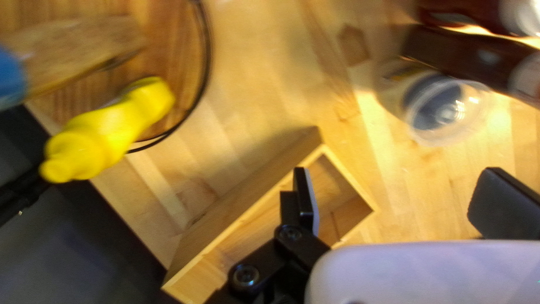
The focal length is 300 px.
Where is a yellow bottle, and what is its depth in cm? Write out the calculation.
Location: (89, 147)
Edges: (92, 110), (121, 157)
Apparent size = sqrt((121 - 92)^2 + (157 - 110)^2) = 55 px
Real size ≈ 4.2 cm
Distance = focal length * real size / apparent size = 300 * 4.2 / 55 = 22.9 cm
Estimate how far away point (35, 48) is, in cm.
18.0
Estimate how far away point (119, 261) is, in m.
0.608
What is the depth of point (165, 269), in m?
0.709
